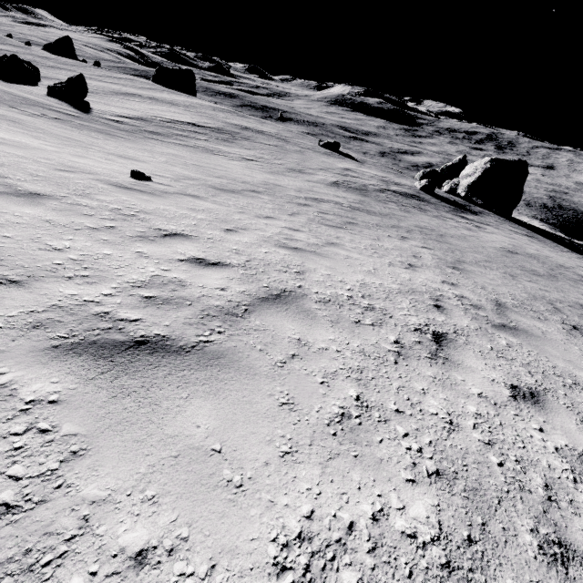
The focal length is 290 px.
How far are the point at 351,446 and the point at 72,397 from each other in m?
1.64

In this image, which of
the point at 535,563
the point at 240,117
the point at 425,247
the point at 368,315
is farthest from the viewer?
the point at 240,117

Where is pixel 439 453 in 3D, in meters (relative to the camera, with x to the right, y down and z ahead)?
(1.05, 1.14, 2.06)

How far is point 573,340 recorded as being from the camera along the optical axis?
19.7 ft

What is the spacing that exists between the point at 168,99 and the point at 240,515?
57720mm

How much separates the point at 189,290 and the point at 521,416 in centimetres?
354

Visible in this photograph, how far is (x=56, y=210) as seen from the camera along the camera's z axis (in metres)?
4.04

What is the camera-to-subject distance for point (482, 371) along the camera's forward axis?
3432 millimetres

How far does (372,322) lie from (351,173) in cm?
2573

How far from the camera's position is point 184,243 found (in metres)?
4.32

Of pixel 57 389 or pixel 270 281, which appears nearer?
pixel 57 389

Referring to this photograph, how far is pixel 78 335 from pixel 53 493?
1.09 meters

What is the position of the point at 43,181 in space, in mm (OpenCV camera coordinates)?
(-4361, -1928, 5121)

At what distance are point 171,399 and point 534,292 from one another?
11272mm

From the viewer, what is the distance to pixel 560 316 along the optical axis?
7.71 m

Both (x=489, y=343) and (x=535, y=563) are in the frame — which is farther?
(x=489, y=343)

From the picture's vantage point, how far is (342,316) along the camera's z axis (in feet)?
11.9

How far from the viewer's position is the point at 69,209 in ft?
14.0

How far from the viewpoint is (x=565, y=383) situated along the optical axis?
12.8 ft

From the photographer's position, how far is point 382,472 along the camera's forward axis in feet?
5.77

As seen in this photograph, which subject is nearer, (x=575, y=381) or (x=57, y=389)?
(x=57, y=389)

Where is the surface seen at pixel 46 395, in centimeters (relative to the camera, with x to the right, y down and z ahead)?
(-128, 55, 153)

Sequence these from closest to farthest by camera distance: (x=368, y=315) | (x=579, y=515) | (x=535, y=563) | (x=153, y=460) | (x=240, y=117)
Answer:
(x=153, y=460) → (x=535, y=563) → (x=579, y=515) → (x=368, y=315) → (x=240, y=117)
